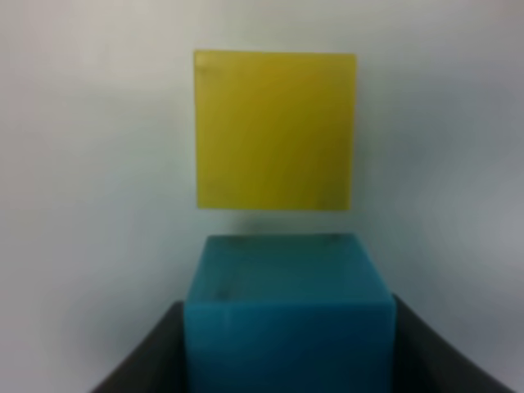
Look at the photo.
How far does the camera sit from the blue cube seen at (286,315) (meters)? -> The blue cube seen at (286,315) sits about 0.108 m away.
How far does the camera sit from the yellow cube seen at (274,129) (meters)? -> The yellow cube seen at (274,129) sits about 0.125 m away.
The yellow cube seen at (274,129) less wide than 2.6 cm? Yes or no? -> no
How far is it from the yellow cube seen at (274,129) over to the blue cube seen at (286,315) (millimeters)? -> The distance is about 46 mm.
